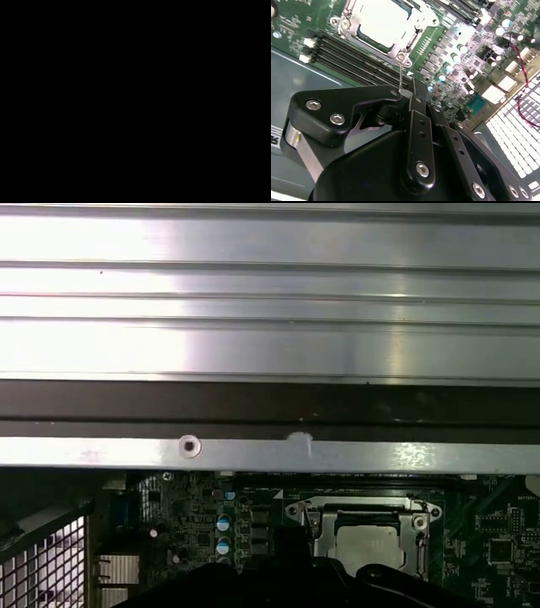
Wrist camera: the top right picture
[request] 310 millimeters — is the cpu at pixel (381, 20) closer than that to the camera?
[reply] Yes
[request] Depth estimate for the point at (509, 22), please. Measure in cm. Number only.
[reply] 18.2
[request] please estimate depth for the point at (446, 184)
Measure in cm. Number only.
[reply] 7.2
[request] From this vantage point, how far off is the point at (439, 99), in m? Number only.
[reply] 0.230
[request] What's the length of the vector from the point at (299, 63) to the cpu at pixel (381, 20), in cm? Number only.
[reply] 11.4
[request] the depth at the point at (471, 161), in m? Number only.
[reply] 0.083
